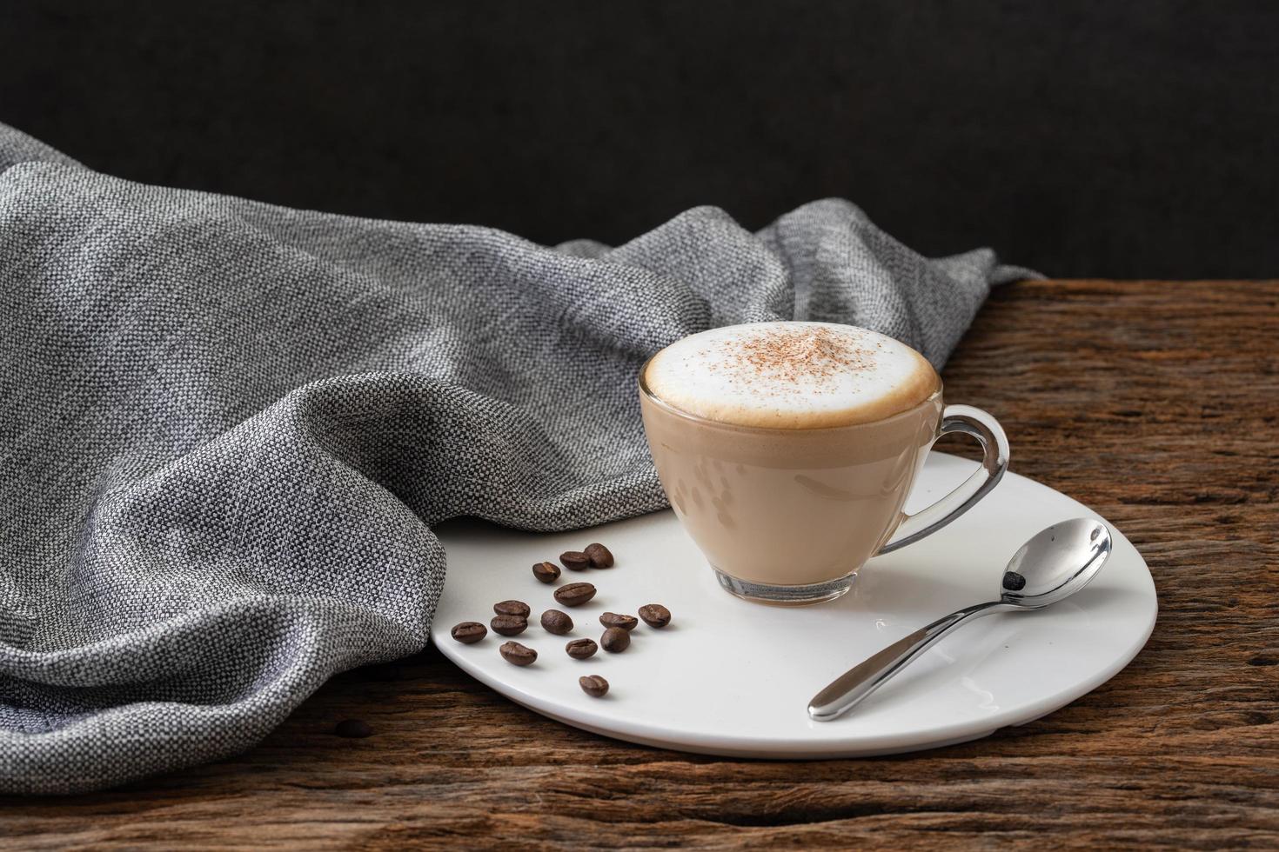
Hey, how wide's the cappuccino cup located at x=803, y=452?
122 mm
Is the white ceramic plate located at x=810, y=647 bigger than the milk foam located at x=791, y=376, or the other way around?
the white ceramic plate
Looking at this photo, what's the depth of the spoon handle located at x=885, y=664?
619 mm
